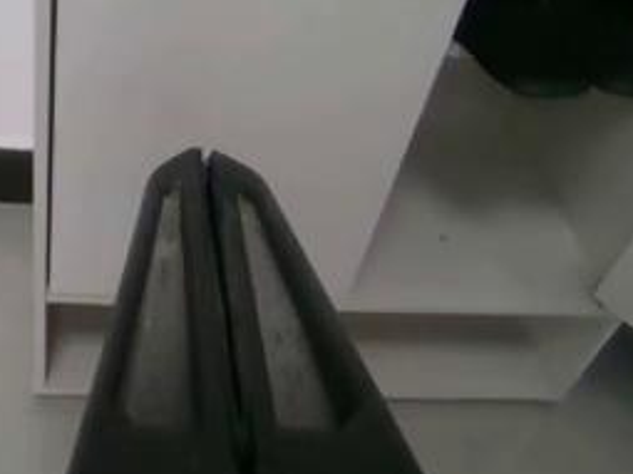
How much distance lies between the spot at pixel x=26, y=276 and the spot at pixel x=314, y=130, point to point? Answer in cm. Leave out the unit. 35.2
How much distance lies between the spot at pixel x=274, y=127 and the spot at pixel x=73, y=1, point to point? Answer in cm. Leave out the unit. 15.1
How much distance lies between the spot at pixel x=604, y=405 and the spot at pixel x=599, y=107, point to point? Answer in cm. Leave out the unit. 28.5
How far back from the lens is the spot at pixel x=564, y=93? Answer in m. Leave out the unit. 0.557
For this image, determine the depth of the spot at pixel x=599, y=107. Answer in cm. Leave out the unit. 72.9
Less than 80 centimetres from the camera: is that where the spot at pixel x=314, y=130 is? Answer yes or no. Yes
